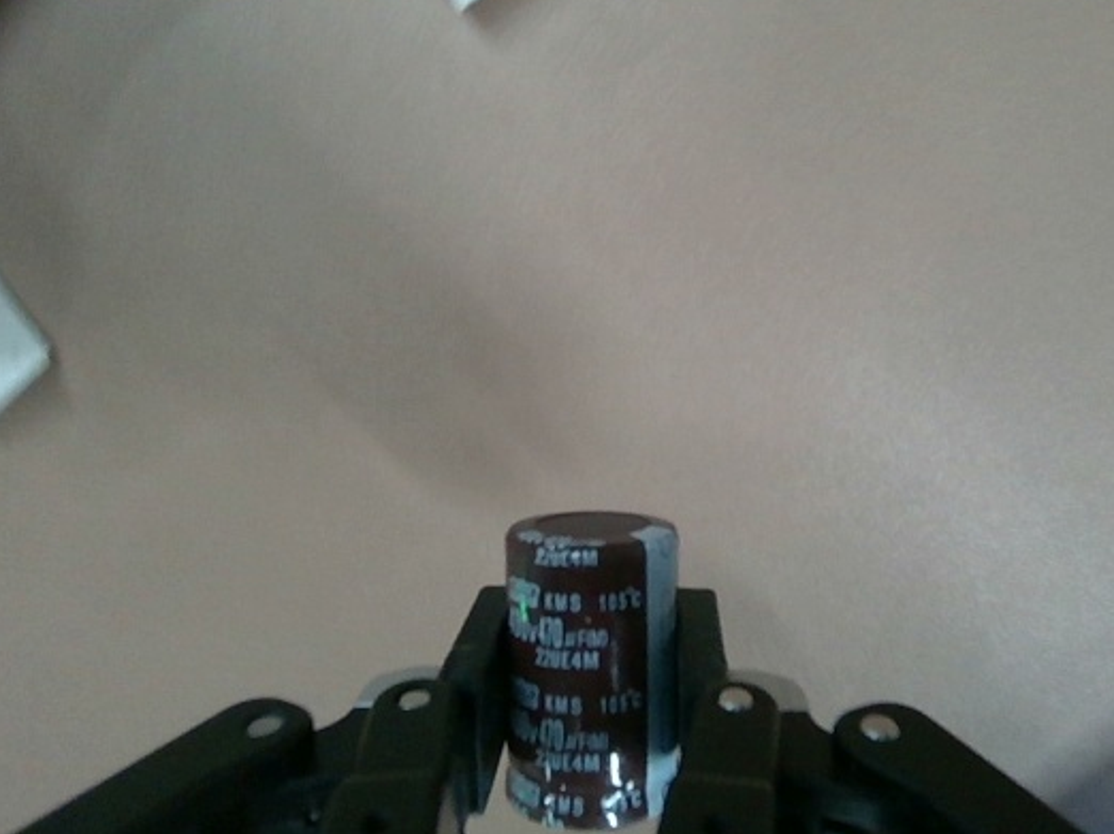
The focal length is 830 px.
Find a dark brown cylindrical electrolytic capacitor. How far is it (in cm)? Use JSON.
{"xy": [590, 572], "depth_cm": 13.0}
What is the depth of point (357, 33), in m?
0.217
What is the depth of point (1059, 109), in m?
0.224
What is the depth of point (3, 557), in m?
0.235
